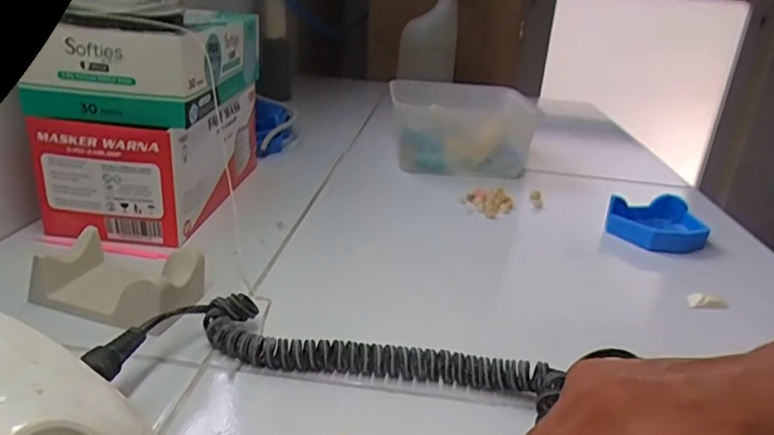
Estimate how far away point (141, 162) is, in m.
0.424
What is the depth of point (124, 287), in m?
0.310
